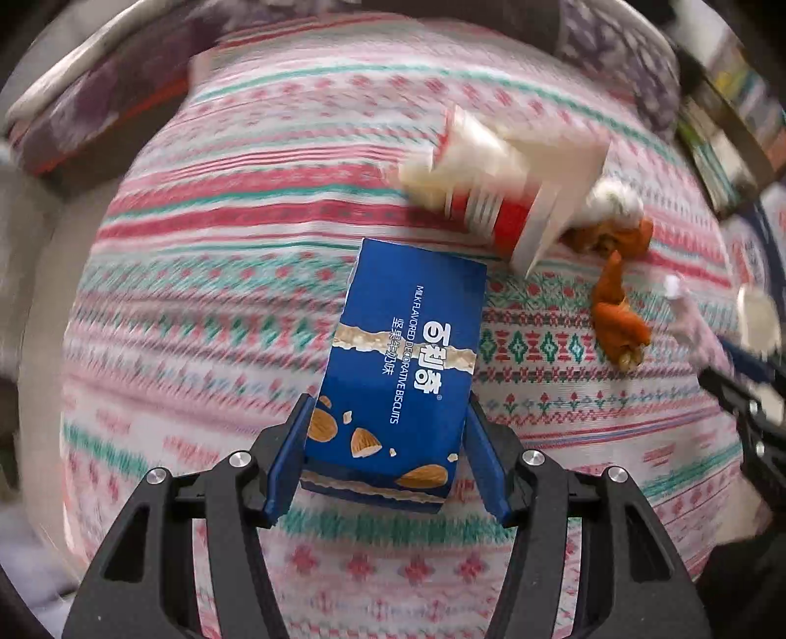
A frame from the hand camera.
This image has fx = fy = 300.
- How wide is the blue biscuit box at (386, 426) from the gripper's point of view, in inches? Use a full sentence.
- The width across the blue biscuit box at (386, 426) works out to 1.9 inches.
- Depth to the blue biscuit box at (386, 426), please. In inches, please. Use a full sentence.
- The photo places the blue biscuit box at (386, 426) at a depth of 3.7 inches.
